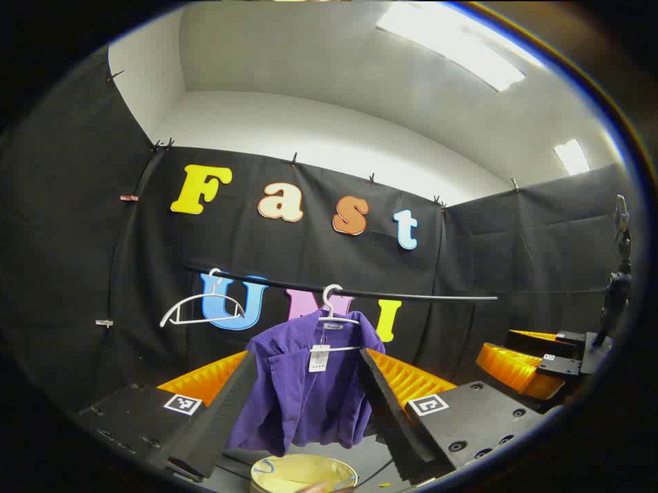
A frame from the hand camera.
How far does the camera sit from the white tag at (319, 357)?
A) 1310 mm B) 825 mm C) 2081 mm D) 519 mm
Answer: D
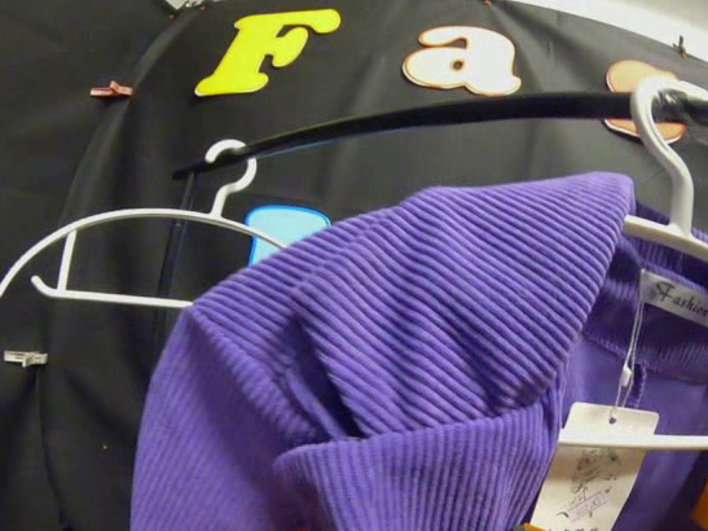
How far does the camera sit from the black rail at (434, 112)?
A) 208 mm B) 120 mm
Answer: A
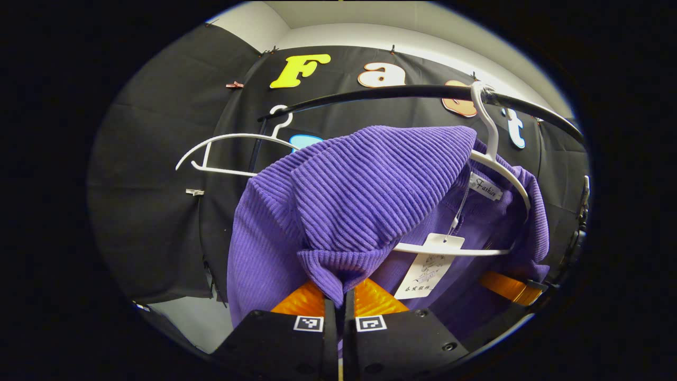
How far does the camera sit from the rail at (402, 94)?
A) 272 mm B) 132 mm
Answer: B
